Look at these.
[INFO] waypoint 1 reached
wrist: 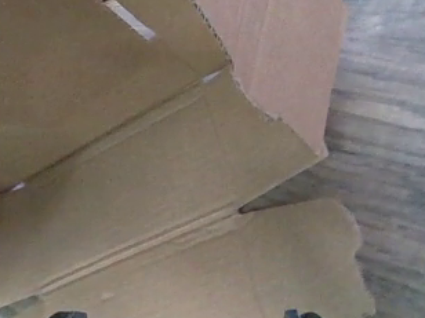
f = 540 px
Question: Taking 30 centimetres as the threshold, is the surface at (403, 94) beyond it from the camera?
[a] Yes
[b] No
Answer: b

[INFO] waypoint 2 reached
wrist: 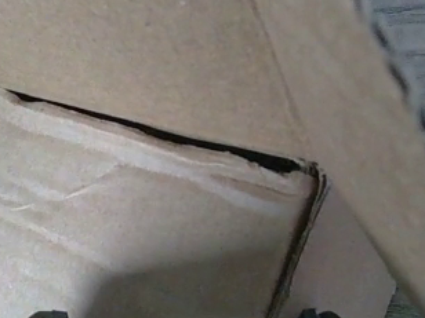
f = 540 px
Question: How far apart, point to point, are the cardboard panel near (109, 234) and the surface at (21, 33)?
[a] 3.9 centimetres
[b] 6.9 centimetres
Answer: a

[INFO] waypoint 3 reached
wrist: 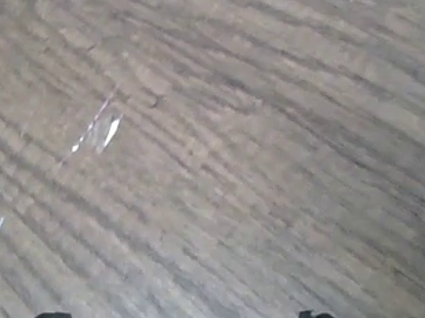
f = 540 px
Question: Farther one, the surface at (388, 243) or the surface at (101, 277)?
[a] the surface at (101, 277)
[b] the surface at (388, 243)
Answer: a

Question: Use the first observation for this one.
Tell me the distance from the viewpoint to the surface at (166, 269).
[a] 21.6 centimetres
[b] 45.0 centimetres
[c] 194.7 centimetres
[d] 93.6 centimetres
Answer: a

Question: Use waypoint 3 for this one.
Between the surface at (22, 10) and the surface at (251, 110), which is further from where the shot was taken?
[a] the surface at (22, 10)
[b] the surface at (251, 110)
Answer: a

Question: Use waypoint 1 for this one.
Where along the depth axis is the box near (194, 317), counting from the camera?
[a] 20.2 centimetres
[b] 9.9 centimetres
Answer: a

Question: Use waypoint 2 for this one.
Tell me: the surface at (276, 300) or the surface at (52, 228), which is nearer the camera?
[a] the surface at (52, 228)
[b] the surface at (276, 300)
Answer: b

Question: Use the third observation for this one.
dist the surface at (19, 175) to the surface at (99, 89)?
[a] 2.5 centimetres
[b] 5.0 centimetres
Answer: b

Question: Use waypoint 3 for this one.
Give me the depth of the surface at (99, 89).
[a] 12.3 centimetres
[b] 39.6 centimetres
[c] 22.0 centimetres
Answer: c

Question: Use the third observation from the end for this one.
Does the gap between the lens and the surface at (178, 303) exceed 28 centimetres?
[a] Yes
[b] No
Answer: b

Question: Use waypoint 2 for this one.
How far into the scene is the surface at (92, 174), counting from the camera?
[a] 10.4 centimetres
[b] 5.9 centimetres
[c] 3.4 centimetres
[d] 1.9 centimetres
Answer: a

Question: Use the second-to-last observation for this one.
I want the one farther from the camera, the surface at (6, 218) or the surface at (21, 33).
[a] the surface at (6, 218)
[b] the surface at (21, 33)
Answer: a

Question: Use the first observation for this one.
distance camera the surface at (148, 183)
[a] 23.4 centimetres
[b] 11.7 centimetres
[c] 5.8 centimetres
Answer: a

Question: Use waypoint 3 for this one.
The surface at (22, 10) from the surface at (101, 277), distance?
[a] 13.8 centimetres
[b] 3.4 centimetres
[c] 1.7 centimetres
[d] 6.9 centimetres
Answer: a

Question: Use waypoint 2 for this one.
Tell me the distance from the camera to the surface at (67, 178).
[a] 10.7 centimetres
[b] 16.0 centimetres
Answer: a

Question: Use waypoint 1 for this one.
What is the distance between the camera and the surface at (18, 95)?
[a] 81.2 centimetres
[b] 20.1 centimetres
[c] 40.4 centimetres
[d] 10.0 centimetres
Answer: b

